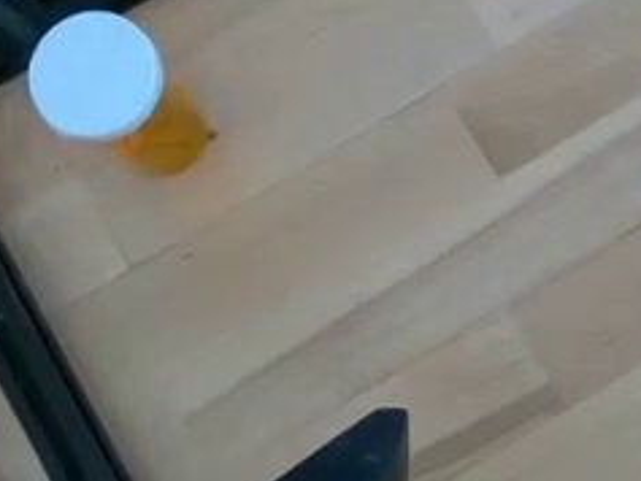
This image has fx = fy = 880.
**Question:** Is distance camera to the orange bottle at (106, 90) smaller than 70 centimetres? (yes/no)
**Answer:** Yes

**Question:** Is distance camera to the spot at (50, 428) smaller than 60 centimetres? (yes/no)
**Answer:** Yes

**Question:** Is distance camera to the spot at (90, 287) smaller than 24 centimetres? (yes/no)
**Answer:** No

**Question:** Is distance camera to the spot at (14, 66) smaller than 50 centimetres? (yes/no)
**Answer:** Yes

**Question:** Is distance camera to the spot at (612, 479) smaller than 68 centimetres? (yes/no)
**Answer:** Yes

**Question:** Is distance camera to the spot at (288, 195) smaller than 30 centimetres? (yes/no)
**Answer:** No

